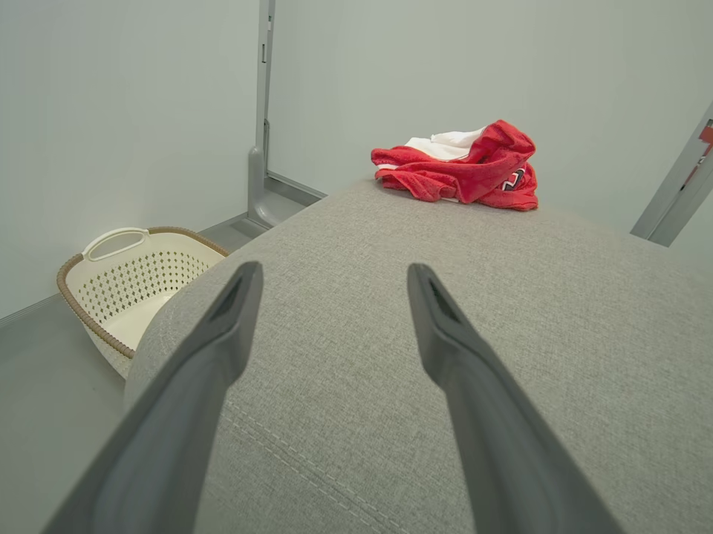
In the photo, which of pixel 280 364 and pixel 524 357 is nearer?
pixel 280 364

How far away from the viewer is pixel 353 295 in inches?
11.33

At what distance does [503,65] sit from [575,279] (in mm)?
583

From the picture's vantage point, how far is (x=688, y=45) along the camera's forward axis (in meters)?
0.606

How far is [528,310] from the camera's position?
303mm

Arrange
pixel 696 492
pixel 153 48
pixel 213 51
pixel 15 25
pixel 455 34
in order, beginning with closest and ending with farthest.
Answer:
pixel 696 492
pixel 15 25
pixel 153 48
pixel 213 51
pixel 455 34

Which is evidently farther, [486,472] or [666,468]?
[666,468]

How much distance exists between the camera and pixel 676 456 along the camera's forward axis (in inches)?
8.87

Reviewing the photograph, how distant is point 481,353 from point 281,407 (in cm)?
17.3

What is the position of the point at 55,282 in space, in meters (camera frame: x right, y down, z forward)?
(-0.499, 0.027, 0.548)

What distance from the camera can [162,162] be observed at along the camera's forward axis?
0.627 metres

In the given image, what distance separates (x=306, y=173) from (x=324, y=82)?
26.2 centimetres

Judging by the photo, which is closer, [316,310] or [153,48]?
[316,310]

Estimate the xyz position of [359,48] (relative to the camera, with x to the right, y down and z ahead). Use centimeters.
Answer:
(0.8, -52.9, 85.3)

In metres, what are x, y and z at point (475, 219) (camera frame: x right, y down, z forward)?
(0.135, -0.055, 0.425)

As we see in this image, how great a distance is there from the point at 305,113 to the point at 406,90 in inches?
11.83

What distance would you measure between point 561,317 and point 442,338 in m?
0.263

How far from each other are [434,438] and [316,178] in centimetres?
95.2

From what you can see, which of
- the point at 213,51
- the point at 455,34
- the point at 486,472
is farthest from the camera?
the point at 455,34

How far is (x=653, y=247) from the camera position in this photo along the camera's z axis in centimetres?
45.3

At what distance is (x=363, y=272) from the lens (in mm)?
312

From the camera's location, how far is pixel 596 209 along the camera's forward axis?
0.778 meters

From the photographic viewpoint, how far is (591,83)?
2.266 ft
